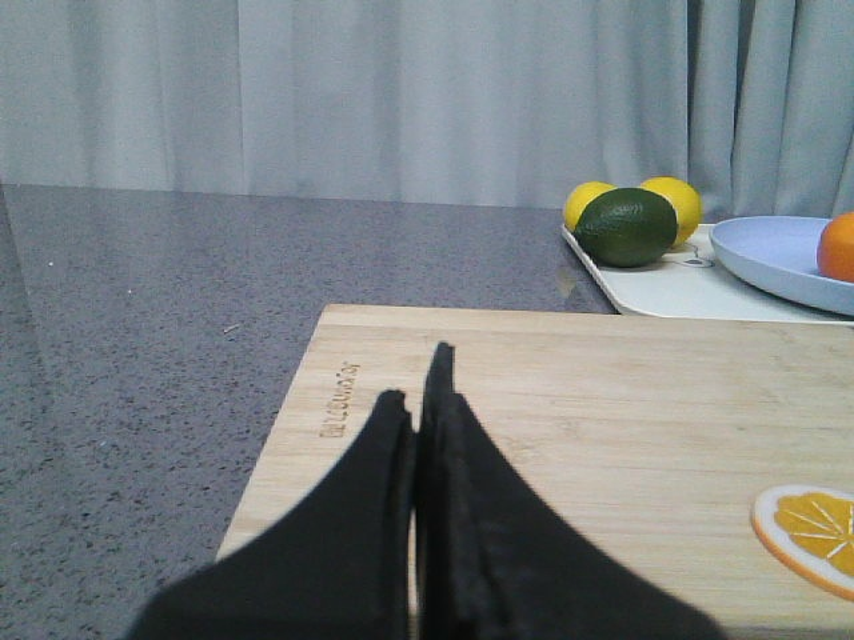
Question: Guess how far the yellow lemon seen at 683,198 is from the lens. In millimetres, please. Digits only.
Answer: 594

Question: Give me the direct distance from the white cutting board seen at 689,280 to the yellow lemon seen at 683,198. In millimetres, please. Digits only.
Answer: 99

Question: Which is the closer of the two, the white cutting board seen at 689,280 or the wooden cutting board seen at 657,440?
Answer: wooden cutting board

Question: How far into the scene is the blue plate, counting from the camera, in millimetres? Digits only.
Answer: 609

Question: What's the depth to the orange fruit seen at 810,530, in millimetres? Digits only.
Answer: 224

